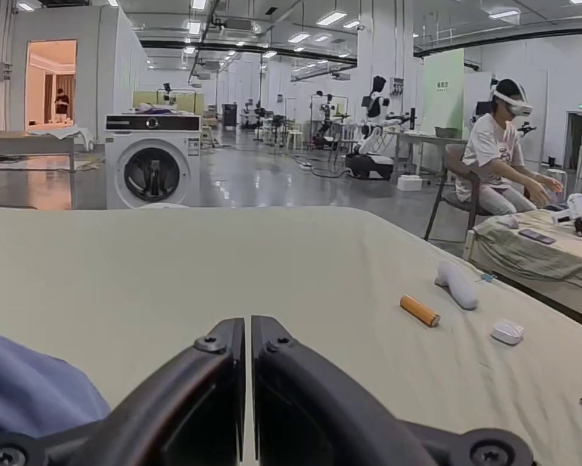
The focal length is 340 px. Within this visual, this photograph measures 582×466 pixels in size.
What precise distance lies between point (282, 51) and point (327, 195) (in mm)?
5353

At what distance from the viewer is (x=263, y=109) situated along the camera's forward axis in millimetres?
7701

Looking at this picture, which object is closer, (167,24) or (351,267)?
(351,267)

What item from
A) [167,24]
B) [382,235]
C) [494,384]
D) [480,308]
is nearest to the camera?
[494,384]

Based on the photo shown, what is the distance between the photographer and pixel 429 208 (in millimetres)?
3518

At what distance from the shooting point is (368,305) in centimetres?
53.6

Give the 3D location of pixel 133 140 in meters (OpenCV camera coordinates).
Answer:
(-0.928, -0.526, 1.788)

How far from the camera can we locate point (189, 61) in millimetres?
7100

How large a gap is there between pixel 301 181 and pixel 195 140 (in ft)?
9.028

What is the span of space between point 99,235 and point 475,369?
2.511ft

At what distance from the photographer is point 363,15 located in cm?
632.4

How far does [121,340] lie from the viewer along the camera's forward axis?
0.387 meters

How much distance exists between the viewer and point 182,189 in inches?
78.82

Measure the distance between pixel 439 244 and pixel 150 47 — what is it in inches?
299.42

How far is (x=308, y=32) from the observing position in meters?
7.661

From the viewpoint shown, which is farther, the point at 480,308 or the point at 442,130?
the point at 442,130

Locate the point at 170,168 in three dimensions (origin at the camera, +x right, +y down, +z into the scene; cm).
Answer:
(-78.9, -40.6, 208.3)

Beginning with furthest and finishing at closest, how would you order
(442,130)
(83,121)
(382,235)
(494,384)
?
(83,121) > (442,130) > (382,235) > (494,384)

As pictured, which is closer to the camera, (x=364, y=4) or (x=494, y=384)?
(x=494, y=384)

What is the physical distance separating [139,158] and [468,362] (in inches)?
80.56

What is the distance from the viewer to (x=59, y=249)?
0.592 meters

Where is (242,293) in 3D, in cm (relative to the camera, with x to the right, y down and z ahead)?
(-7.7, 10.0, 54.5)

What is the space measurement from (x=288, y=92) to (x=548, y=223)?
7.408m
